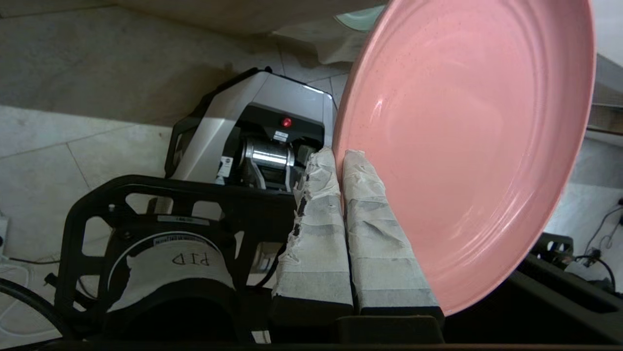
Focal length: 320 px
Give me the direct distance from point (332,79) to the pale tiled floor at pixel (59,146). (in centimeters) Answer in JSON.
Answer: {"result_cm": 92.9}
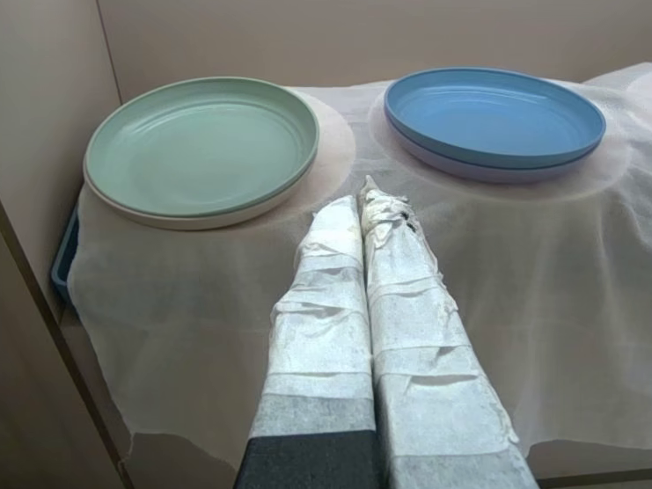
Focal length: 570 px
Give me the direct distance from point (386,69) to the blue plate at pixel (495,115). (in centimeters) Answer in JSON.
Answer: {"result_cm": 21.7}
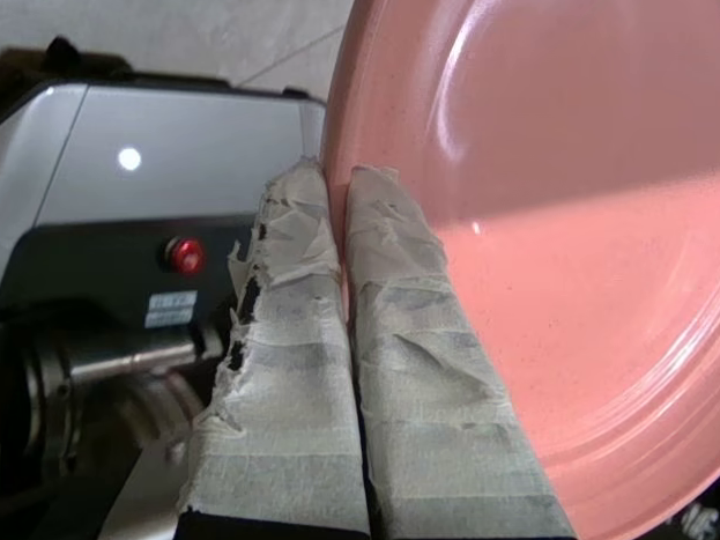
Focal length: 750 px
Give me the direct distance from point (208,126) to the pink plate at pixel (640,158). (in centimeters) Answer in JSON.
Answer: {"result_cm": 36.7}
